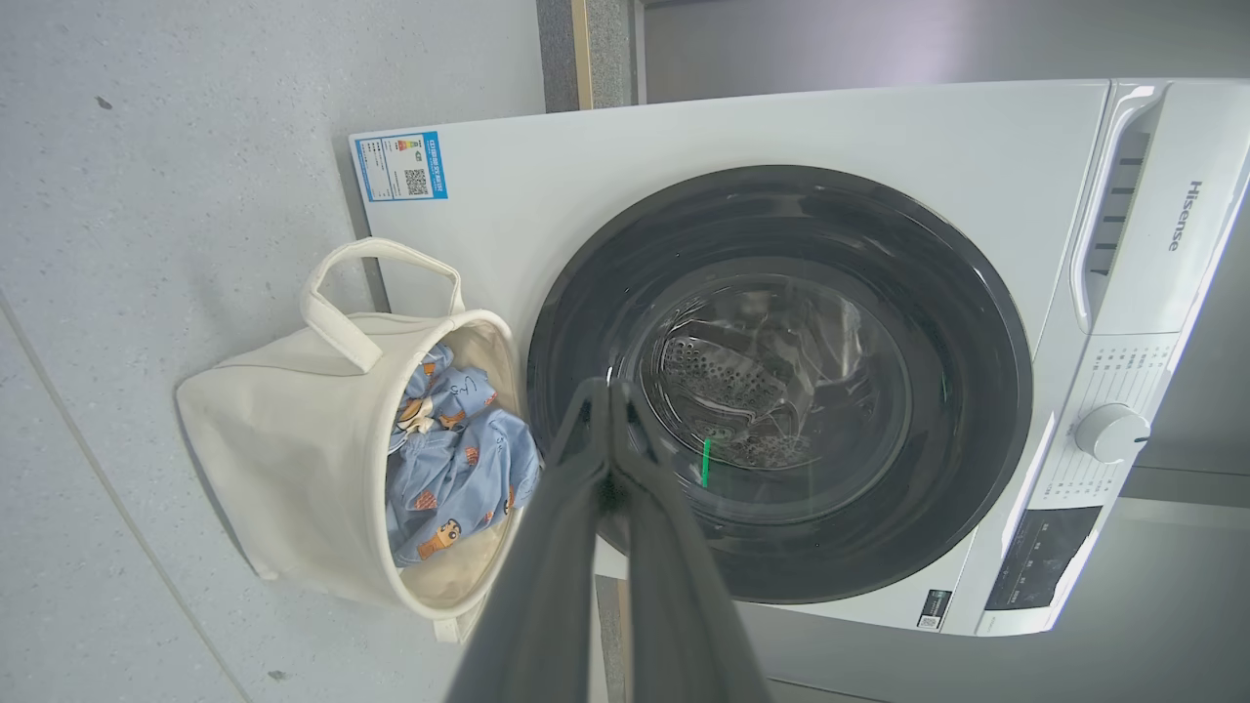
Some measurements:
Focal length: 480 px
Prompt: How wide is the blue label sticker, so I know how far to open the claw, in centimeters? Format: JSON
Response: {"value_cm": 6.4}

Prompt: Tell me the distance between the knob @ (1113, 431) and the white washing machine @ (883, 274). (Unit: centimeters) Format: JSON
Response: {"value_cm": 27.0}

